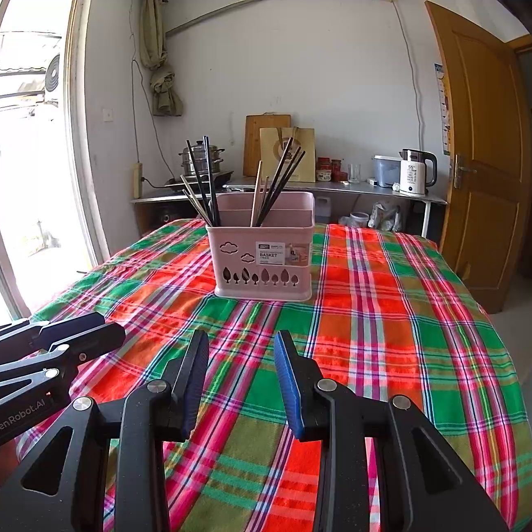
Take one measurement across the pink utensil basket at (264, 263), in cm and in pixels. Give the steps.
Physical span: about 13.9 cm
Edge pixels: (210, 245), (311, 246)
Span in the image = sqrt((311 - 210)^2 + (246 - 245)^2) = 101 px
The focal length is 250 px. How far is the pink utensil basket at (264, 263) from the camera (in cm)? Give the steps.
Depth = focal length * physical span / span in the image = 250 * 13.9 / 101 = 34.4 cm
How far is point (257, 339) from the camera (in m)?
0.291
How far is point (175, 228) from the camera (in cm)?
70.9
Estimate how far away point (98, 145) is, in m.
1.151
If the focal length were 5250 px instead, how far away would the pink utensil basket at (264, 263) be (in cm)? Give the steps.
Depth = focal length * physical span / span in the image = 5250 * 13.9 / 101 = 722.5 cm
